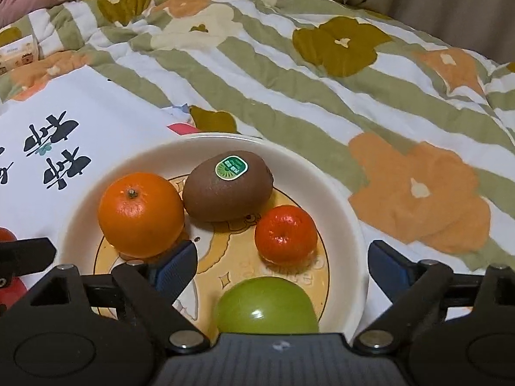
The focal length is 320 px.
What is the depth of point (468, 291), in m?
0.080
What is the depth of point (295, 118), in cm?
58.8
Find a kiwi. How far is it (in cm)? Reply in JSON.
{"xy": [228, 186], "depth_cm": 20.3}
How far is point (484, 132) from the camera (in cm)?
54.1
